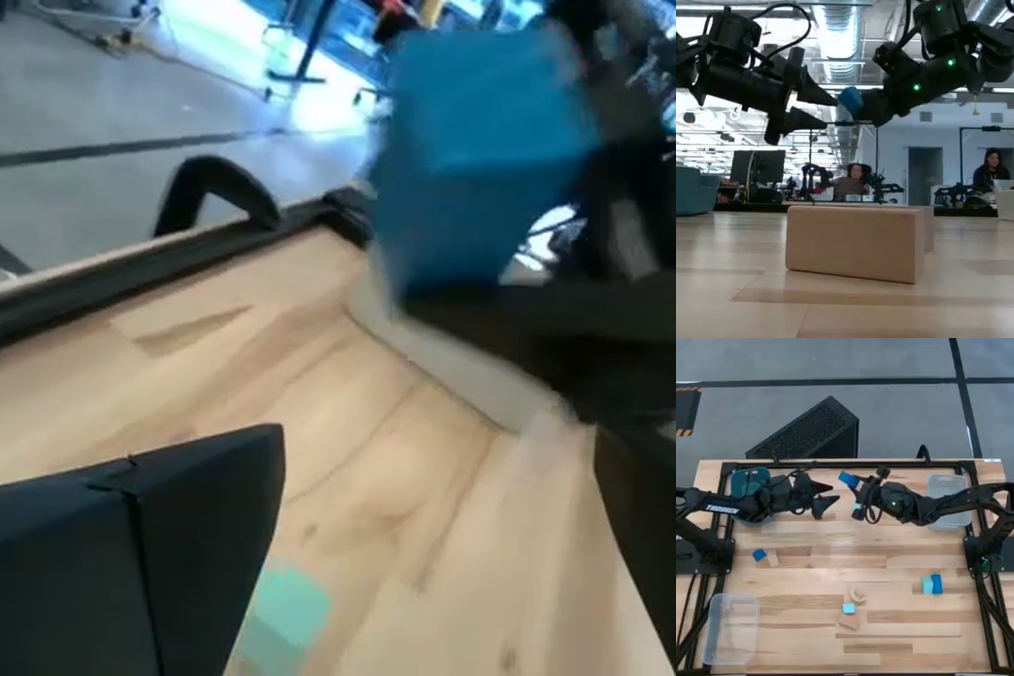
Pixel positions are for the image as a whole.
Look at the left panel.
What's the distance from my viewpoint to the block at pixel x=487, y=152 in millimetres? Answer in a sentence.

The block at pixel x=487, y=152 sits about 101 millimeters away.

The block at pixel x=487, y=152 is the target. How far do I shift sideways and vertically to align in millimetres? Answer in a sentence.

Translate 7 millimeters right and 51 millimeters up.

